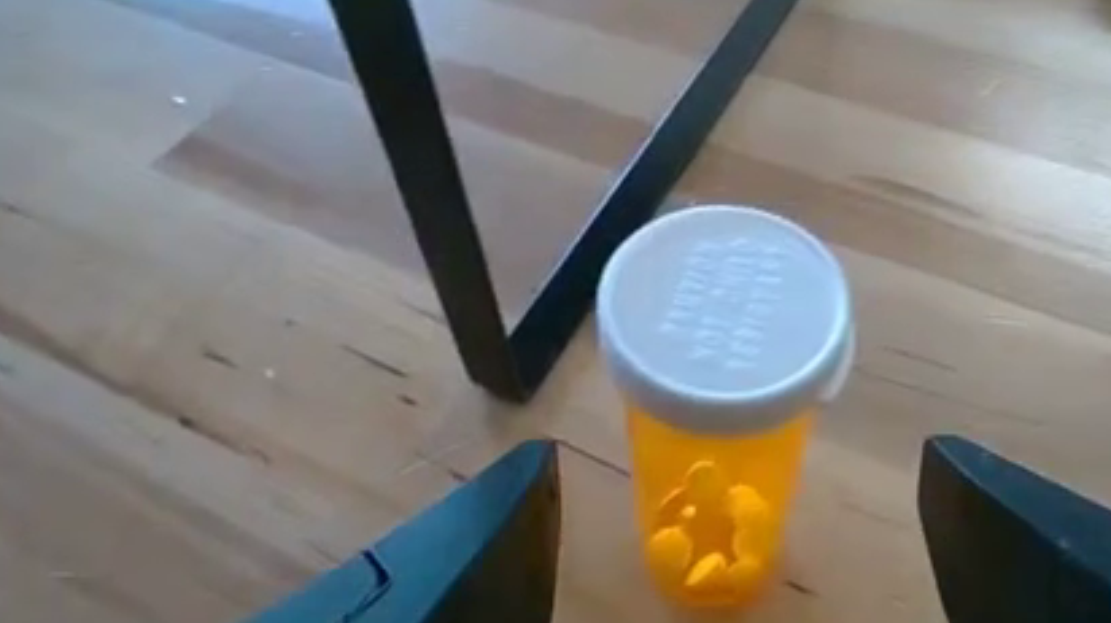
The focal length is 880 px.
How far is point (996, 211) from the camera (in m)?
0.185
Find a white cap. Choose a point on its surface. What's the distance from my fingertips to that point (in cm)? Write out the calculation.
Where the fingertips would meet: pixel (757, 470), depth ≈ 10.9 cm
White cap: pixel (721, 419), depth ≈ 8.5 cm
Ahead = object depth − fingertip depth = 8.5 − 10.9 = -2.4 cm
Right of the fingertips ≈ -0.6 cm
Down from the fingertips ≈ -0.9 cm
Straight-line distance = √(ahead² + right² + down²) = √((-2.4)² + (-0.6)² + (-0.9)²) = 2.6 cm
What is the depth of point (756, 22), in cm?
22.6
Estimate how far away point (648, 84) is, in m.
0.211
